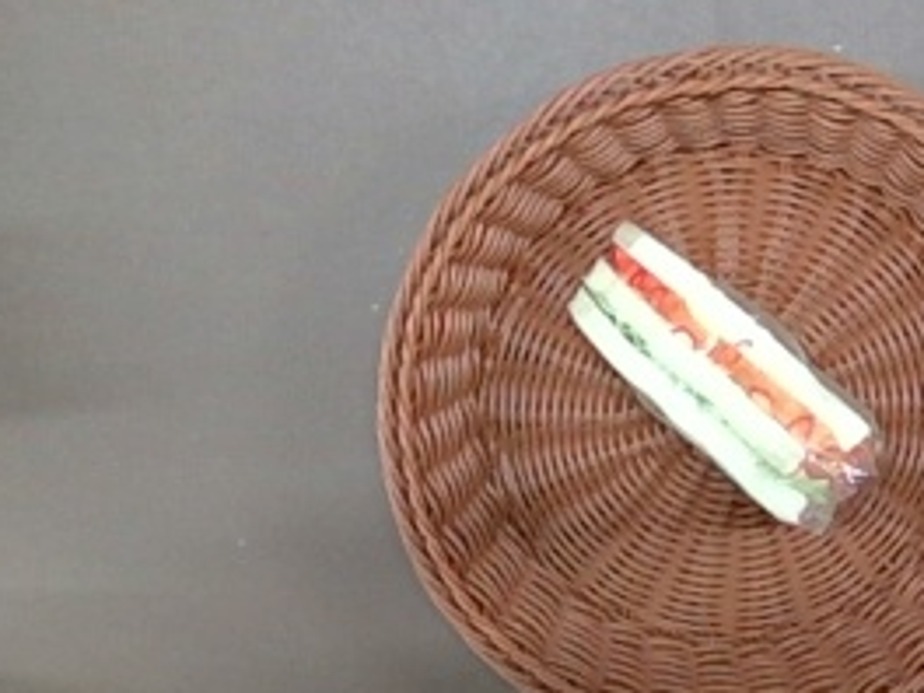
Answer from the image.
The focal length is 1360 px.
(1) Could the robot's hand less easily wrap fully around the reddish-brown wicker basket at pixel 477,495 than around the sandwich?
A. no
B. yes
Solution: B. yes
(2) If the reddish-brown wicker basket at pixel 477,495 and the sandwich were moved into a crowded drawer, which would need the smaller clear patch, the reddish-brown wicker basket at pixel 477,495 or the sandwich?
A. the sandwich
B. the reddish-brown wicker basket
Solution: A. the sandwich
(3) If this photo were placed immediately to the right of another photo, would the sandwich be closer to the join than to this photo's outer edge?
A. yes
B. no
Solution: B. no
